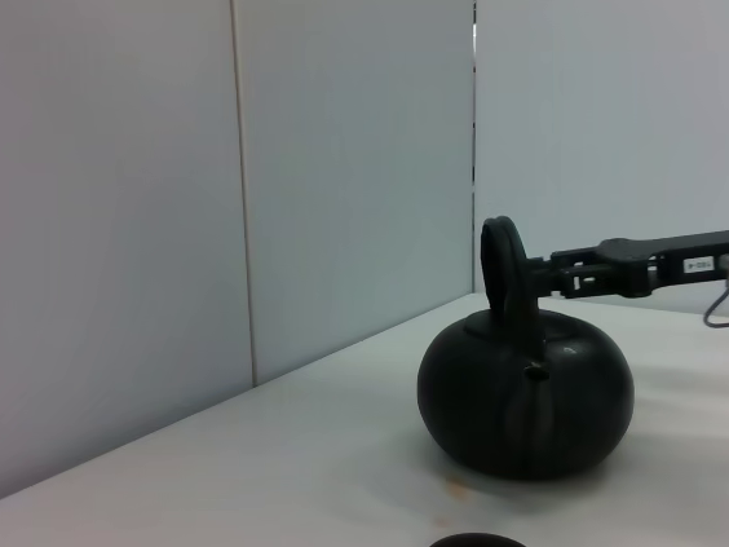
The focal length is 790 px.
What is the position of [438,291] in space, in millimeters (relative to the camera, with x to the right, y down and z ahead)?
(86, 21, 910)

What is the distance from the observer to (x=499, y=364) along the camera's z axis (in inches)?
17.40

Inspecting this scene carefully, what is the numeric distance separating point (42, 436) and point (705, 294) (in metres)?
0.671

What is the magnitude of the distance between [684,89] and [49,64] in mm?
620

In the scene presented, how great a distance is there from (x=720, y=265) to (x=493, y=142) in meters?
0.502

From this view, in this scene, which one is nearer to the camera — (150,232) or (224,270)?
(150,232)

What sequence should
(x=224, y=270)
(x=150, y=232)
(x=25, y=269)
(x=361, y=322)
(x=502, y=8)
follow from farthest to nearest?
(x=502, y=8) > (x=361, y=322) > (x=224, y=270) > (x=150, y=232) > (x=25, y=269)

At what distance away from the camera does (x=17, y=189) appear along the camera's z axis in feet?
1.558

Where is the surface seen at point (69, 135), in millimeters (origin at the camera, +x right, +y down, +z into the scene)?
(-186, -87, 500)

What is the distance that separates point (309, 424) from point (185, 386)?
4.04 inches

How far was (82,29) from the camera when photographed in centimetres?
50.0

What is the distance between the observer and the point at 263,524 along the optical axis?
43.5 cm

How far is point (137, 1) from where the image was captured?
53.2cm

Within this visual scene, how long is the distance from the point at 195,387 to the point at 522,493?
0.890 ft

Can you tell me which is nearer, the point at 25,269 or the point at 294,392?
the point at 25,269

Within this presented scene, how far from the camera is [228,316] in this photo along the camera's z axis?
631 mm

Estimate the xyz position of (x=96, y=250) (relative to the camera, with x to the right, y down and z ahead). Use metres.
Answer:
(-0.178, -0.015, 0.524)

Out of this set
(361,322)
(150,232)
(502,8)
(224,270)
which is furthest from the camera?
(502,8)

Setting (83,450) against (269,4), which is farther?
(269,4)

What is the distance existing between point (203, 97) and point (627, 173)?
49.2 cm

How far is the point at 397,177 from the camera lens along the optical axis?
815 millimetres

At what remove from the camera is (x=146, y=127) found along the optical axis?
0.548 metres

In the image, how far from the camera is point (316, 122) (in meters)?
0.698
